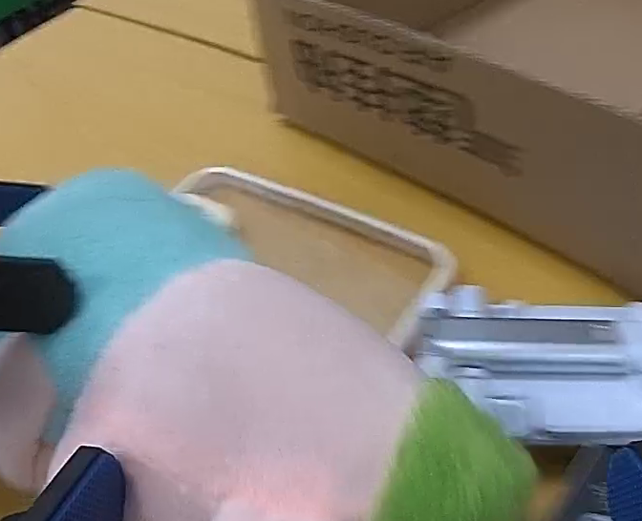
Prompt: Who is nearer to the camera, pixel (x=597, y=107) or pixel (x=319, y=199)?
Response: Pixel (x=597, y=107)

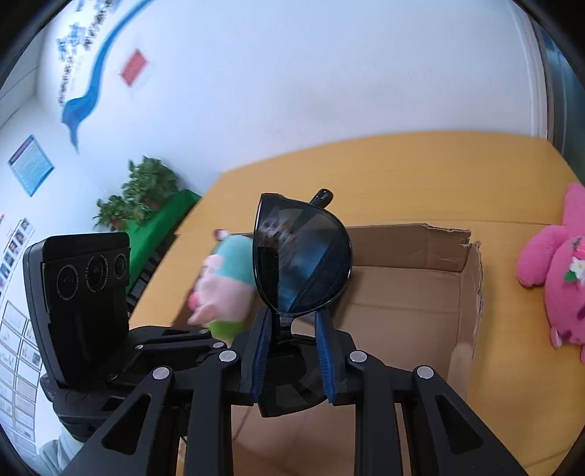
Prompt: Who is nearer to the camera, pixel (x=139, y=133) or pixel (x=187, y=304)?
Response: Pixel (x=187, y=304)

